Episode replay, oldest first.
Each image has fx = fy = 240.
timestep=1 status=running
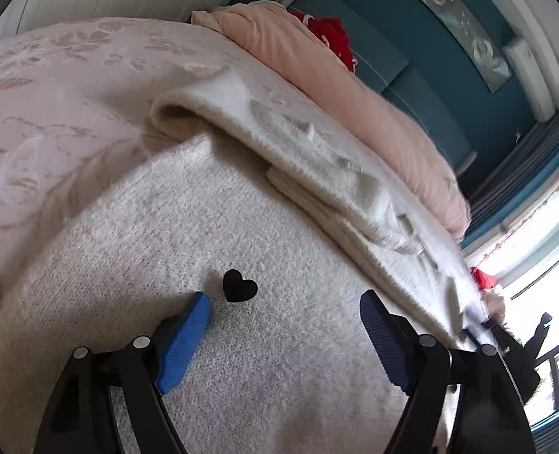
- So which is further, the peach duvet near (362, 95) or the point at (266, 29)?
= peach duvet near (362, 95)
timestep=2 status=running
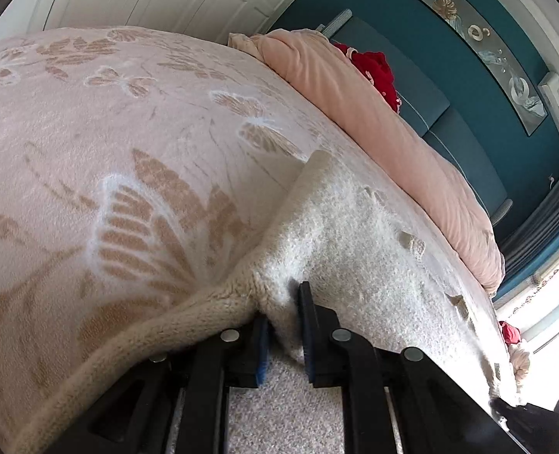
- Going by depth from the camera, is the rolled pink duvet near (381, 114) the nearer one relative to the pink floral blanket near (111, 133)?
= no
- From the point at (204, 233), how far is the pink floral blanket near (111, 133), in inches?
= 3
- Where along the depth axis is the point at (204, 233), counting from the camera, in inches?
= 4
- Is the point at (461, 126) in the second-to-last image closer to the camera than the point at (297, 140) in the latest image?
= no
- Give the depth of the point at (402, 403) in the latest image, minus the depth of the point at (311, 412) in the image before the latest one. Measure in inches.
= -2
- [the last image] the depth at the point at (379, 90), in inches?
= 35
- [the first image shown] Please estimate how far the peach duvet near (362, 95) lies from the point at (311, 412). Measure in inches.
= 33
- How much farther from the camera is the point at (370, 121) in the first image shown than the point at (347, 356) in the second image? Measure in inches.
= 25
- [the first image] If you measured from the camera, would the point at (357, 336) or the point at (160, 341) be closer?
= point at (160, 341)
